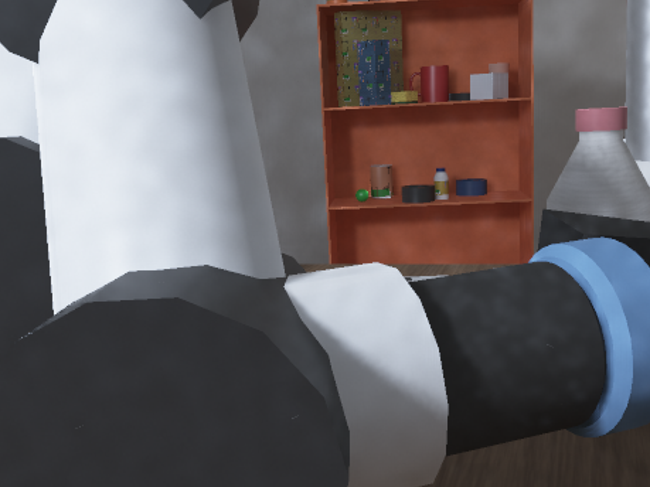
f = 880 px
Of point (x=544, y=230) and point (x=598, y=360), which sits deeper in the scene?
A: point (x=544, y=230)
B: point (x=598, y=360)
A
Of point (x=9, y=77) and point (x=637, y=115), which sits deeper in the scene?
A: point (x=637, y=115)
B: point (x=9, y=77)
A
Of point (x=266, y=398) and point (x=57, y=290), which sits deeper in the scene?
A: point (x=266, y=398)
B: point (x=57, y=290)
B
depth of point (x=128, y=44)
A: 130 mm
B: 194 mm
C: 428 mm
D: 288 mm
D
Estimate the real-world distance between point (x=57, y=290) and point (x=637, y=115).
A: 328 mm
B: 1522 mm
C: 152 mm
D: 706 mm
D
